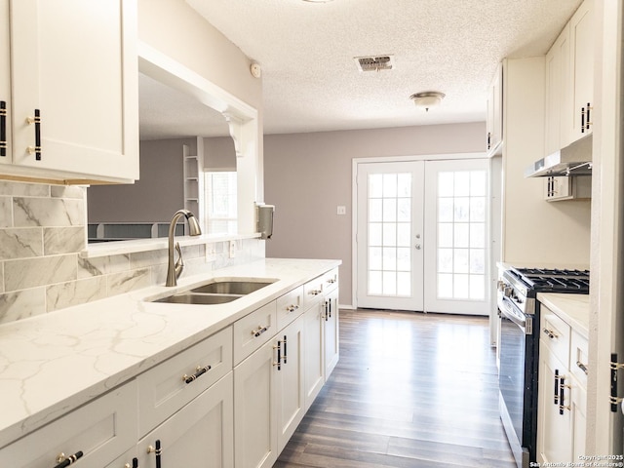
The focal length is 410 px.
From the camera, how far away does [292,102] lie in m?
4.13

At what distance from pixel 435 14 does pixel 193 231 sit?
1.81m

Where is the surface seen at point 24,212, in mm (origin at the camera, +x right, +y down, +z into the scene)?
(-947, -72, 1366)

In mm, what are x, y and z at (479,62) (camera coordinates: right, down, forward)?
(1242, -1271, 3078)

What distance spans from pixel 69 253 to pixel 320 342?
160 centimetres

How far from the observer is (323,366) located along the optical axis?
2723 millimetres

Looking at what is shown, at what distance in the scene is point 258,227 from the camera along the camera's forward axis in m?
3.11

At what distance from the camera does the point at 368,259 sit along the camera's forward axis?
5414mm

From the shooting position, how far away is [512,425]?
212 centimetres

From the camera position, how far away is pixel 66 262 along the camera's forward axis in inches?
59.4

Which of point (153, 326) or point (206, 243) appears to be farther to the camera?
point (206, 243)

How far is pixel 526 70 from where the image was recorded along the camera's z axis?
2939 mm

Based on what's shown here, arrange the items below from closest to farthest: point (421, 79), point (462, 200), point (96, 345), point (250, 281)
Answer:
1. point (96, 345)
2. point (250, 281)
3. point (421, 79)
4. point (462, 200)

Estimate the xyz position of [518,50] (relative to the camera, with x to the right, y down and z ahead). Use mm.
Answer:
(1403, -1250, 2818)

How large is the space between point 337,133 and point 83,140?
446 cm

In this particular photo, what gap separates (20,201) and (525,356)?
82.4 inches

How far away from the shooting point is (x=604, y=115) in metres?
0.90

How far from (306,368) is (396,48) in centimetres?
217

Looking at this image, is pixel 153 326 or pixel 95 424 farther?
pixel 153 326

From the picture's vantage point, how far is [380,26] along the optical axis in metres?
2.51

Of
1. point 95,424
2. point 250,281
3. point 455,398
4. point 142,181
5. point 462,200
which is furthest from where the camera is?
point 142,181

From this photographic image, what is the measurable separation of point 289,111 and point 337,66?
1.38 m

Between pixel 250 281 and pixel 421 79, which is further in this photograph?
pixel 421 79
